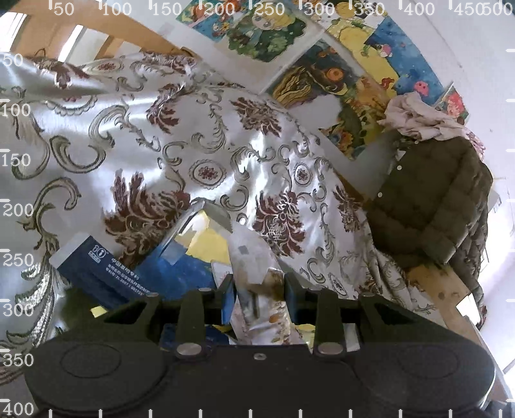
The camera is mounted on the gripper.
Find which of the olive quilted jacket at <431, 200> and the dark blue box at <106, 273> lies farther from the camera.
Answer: olive quilted jacket
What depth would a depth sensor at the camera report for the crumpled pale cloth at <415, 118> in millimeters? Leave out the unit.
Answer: 822
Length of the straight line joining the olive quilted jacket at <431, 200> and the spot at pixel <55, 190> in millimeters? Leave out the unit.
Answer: 985
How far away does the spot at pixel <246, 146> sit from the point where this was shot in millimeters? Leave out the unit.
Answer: 510
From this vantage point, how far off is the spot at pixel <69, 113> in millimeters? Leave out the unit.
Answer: 152
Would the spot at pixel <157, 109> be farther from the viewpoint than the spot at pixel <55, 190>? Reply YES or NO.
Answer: YES
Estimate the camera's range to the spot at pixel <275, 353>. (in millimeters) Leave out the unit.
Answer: 58
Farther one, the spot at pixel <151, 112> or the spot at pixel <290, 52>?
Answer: spot at pixel <290, 52>
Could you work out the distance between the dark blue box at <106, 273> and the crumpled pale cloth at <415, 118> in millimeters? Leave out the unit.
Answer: 1147
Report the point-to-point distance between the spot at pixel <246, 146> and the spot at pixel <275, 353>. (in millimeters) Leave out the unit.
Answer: 496
